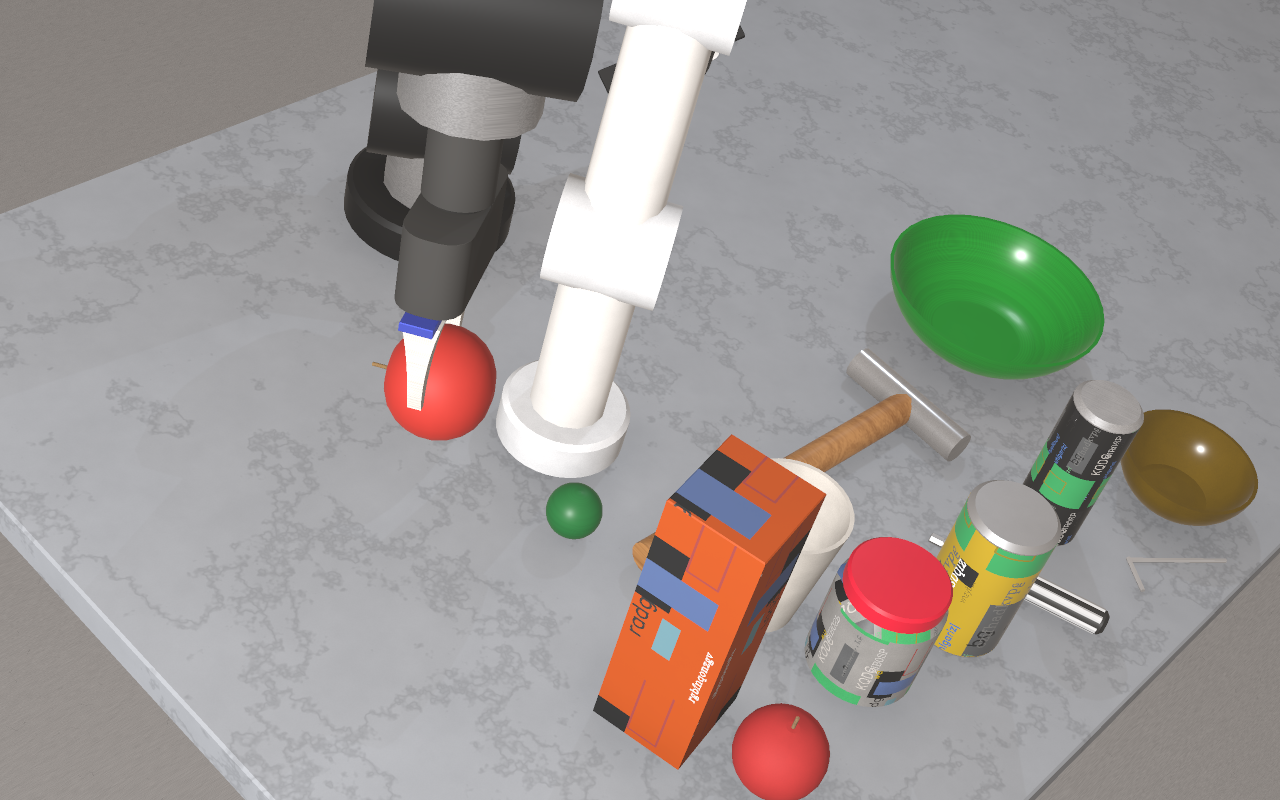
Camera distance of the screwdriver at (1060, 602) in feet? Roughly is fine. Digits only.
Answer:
4
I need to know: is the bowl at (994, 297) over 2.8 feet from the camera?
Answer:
yes
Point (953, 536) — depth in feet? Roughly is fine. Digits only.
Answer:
4
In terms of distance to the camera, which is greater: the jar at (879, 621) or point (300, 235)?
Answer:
point (300, 235)
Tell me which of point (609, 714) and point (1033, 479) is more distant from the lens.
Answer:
point (1033, 479)
